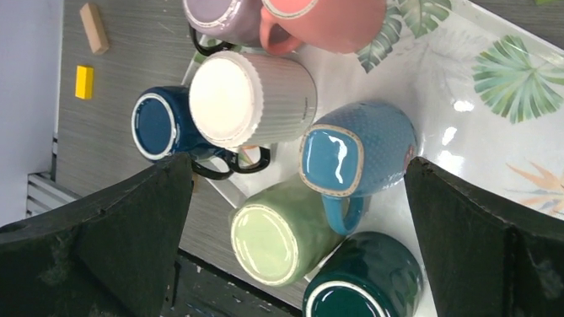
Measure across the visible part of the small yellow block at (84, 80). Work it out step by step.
Real span ~ 5.1 cm
Edges: (83, 99), (85, 67)
Apparent span = sqrt((85 - 83)**2 + (99 - 67)**2) = 32 px
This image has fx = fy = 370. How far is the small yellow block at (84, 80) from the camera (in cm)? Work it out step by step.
Distance from the camera = focal length * real span / apparent span = 370 * 5.1 / 32 = 59.0 cm
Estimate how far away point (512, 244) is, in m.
0.073
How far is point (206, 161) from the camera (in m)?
0.446
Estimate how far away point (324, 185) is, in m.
0.260
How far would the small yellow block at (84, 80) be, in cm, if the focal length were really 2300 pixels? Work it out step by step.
Distance from the camera = focal length * real span / apparent span = 2300 * 5.1 / 32 = 366.6 cm
